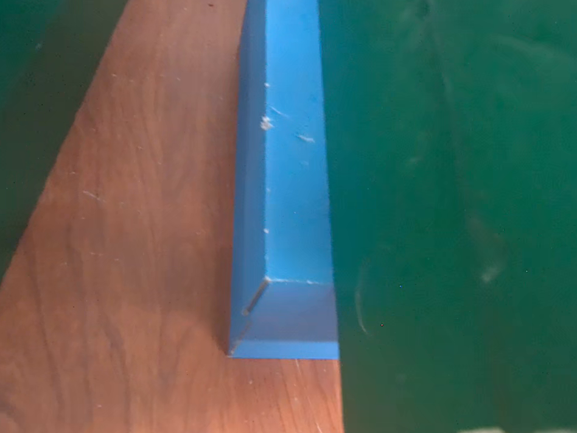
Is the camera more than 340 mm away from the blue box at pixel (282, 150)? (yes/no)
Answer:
No
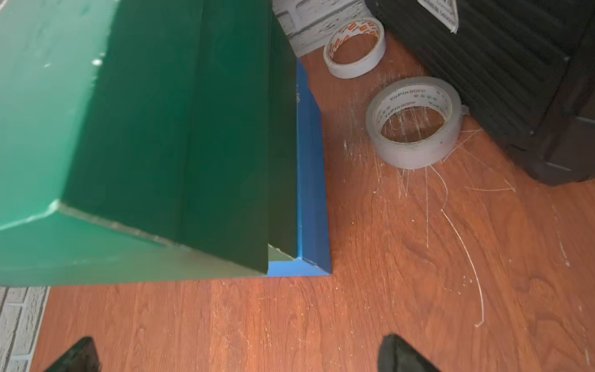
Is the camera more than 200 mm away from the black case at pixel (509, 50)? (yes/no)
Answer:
Yes
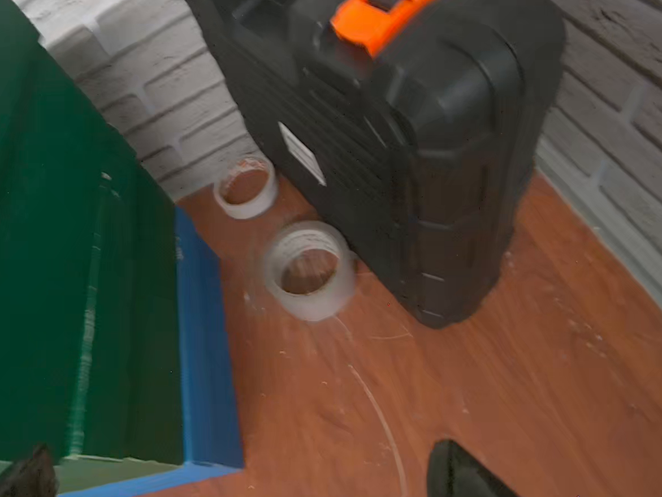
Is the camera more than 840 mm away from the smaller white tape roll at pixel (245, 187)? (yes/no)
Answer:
No
